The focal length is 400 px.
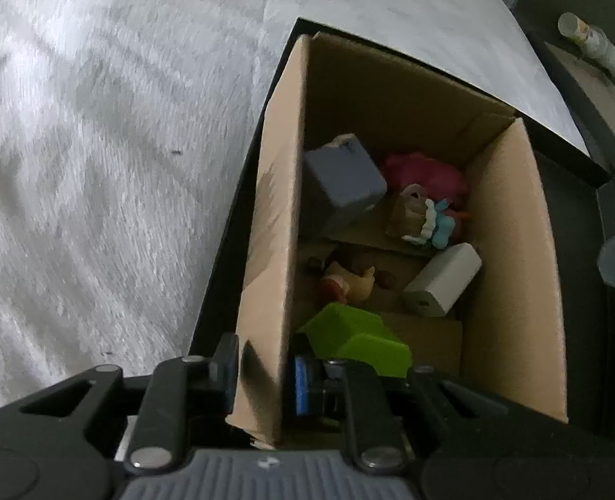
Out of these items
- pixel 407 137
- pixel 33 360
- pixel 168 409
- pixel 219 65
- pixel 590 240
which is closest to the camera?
pixel 168 409

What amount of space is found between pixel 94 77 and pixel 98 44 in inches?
1.48

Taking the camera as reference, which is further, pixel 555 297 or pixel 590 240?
pixel 590 240

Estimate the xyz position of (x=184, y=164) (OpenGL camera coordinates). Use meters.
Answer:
(-0.075, 0.053, -0.231)

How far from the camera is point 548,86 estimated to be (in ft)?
1.355

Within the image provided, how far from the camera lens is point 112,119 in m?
0.227

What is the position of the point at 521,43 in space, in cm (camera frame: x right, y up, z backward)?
(30.8, 28.5, -44.2)

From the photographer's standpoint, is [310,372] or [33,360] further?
[33,360]

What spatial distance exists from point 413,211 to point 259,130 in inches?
4.23

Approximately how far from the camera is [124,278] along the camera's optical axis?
0.195m

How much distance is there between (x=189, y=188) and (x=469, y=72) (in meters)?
0.318

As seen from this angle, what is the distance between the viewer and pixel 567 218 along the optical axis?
0.314 metres

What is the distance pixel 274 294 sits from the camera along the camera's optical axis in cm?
13.2

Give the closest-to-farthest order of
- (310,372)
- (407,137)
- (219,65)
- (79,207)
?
(310,372), (79,207), (407,137), (219,65)

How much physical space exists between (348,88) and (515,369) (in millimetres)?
170

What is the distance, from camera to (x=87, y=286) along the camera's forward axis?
0.187m

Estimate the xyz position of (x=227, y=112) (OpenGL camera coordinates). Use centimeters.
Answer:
(-5.3, 9.4, -25.5)

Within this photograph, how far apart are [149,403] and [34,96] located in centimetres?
25.5

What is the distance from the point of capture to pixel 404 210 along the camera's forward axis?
22.1 cm

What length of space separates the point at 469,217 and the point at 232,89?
0.185 meters

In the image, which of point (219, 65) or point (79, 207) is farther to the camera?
point (219, 65)

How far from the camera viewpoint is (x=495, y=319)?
202 mm

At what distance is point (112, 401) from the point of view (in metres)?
0.077
